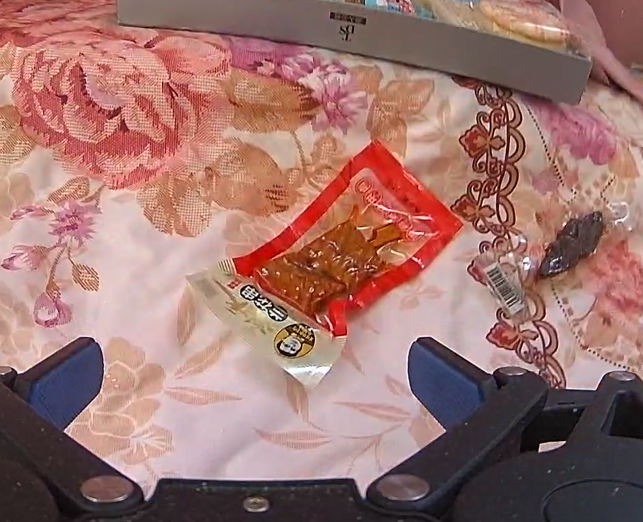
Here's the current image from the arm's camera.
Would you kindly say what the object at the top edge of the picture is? It is a grey box or tray with some packaged items in it.
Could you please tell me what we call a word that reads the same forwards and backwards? A palindrome
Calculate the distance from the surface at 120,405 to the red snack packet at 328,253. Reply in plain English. The estimated distance from the red snack packet at 328,253 to the surface at 120,405 is 0.136 m.
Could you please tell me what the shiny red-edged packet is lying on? A floral-patterned cloth
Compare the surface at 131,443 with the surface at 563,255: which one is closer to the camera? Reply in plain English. In the depth comparison of the surface at 131,443 and the surface at 563,255, the closer one is the surface at 131,443.
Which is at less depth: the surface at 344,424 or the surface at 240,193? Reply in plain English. Comparing how far the surface at 344,424 and the surface at 240,193 are from the camera, the nearer is the surface at 344,424.
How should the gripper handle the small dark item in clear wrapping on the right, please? Grasp it gently around the middle so that the wrapping doesn't tear and the contents aren't crushed.
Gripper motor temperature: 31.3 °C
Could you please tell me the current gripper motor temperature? 31.3 °C
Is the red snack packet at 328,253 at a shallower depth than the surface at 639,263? Yes
